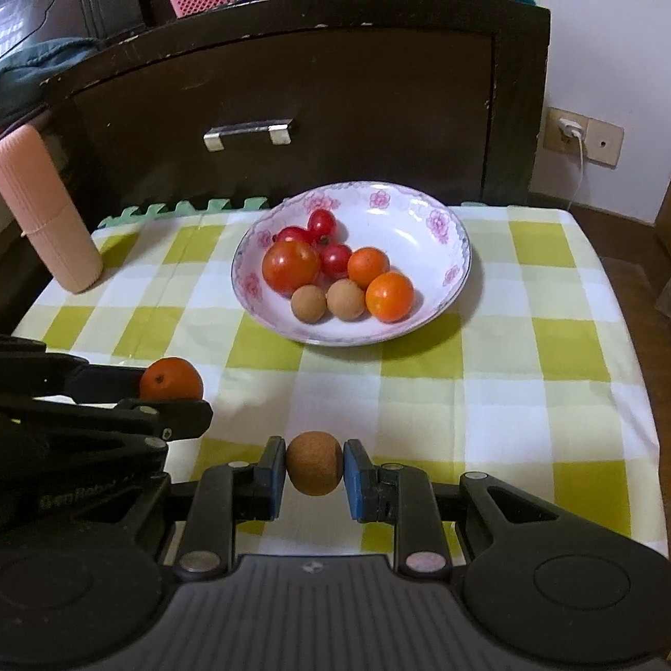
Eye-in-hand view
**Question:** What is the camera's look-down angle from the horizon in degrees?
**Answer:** 53

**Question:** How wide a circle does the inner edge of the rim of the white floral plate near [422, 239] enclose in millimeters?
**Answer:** 176

